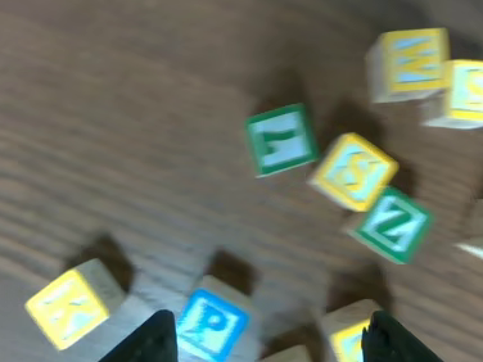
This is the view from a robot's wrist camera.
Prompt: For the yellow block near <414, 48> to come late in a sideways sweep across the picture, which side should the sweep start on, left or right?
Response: left

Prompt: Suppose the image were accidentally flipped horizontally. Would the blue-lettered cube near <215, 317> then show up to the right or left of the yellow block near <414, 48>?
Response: right

